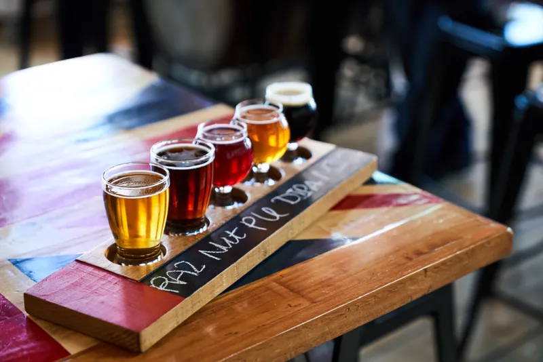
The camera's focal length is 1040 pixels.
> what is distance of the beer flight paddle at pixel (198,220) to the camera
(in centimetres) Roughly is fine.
about 107 cm
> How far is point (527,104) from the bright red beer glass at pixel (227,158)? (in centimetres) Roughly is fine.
about 72 cm
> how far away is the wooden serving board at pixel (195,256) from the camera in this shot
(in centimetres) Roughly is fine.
about 102 cm
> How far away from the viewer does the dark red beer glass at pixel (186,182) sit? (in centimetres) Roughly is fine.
about 104 cm
